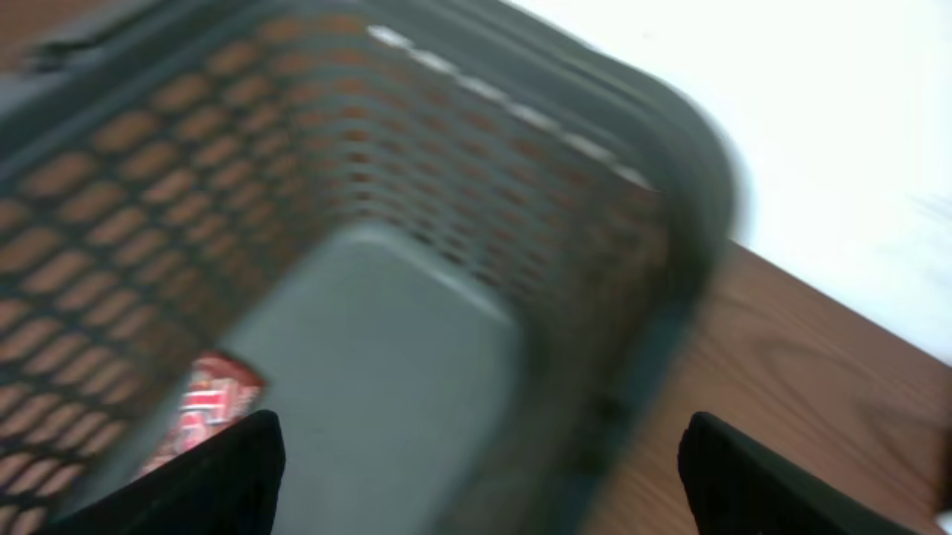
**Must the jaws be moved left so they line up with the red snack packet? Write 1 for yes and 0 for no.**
1

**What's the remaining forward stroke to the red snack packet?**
The red snack packet: 23.1 centimetres.

